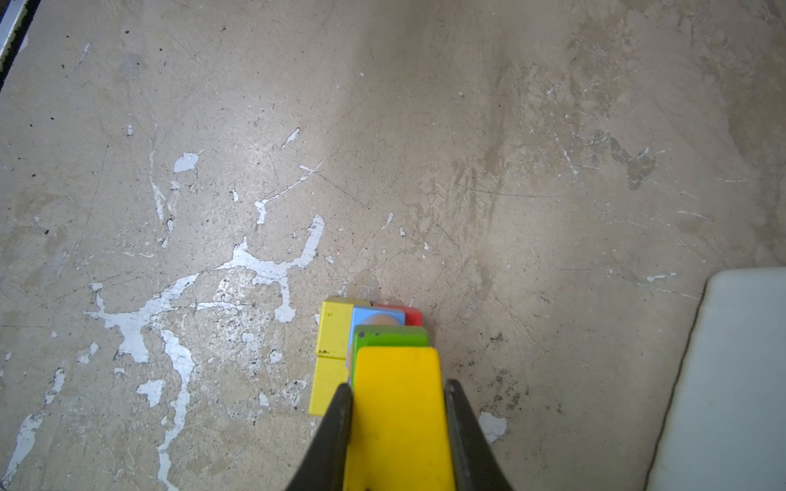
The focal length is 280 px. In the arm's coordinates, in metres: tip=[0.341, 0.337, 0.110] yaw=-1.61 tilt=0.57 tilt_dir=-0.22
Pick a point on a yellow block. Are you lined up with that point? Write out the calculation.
Yellow block: at (399, 445)
Where the gripper would land: (388, 401)
Gap right in the picture: about 0.001 m
Gap up in the picture: about -0.005 m
Picture right, in the arm's axes = (cos(yaw), sin(yaw)) = (cos(-1.61), sin(-1.61)) = (-0.039, -0.999)
Picture up, in the arm's axes = (-sin(yaw), cos(yaw)) = (0.999, -0.039)
Move = gap right * picture right + gap up * picture up = 0.001 * (-0.039, -0.999) + (-0.005) * (0.999, -0.039) = (-0.005, -0.001) m
Goal = tip + move = (0.341, 0.337) + (-0.005, -0.001) = (0.336, 0.336) m
Length of the move = sqrt((-0.005)^2 + (-0.001)^2) = 0.005 m
Lined up (within 0.02 m)? 0.005 < 0.02, so yes
